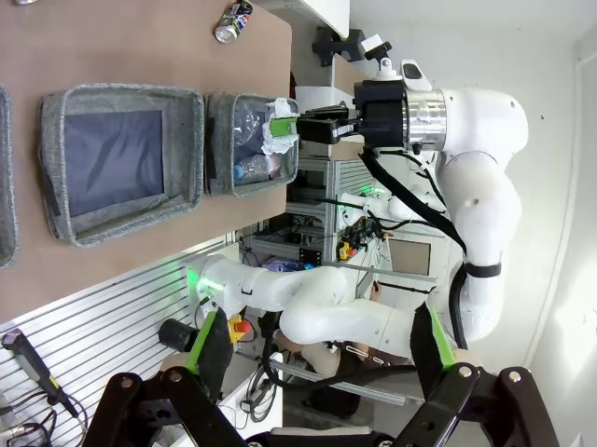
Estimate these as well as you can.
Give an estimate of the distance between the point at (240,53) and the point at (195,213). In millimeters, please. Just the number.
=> 402
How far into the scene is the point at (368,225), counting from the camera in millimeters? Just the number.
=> 2359
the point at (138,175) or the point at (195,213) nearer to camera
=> point at (138,175)
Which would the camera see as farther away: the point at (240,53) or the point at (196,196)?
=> point at (240,53)
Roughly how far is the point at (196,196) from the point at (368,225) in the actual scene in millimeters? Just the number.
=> 1870
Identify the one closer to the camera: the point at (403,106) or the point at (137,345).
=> point at (403,106)
